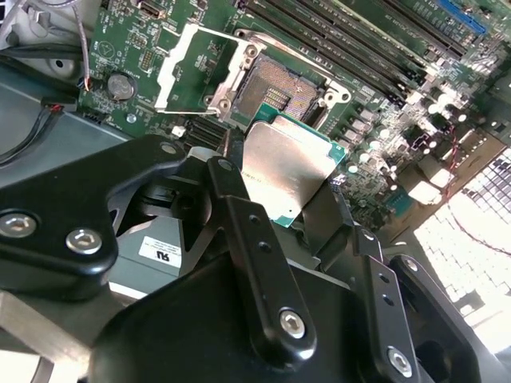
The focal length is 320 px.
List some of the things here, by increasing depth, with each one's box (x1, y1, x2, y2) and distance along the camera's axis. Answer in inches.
black memory slot: [296, 0, 424, 81], 8.7 in
black memory slot: [376, 0, 467, 60], 8.8 in
black memory slot: [266, 0, 406, 89], 8.9 in
green motherboard: [80, 0, 511, 228], 9.5 in

